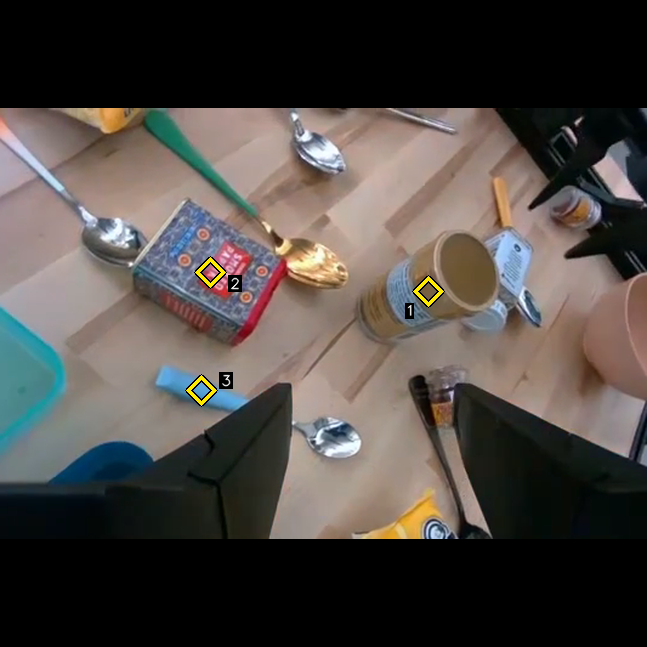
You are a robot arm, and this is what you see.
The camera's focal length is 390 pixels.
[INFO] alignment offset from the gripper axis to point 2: 10 centimetres left, 0 centimetres up
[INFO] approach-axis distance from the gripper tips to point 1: 16 centimetres
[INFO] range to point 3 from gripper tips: 19 centimetres
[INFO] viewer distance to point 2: 25 centimetres
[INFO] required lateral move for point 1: Right
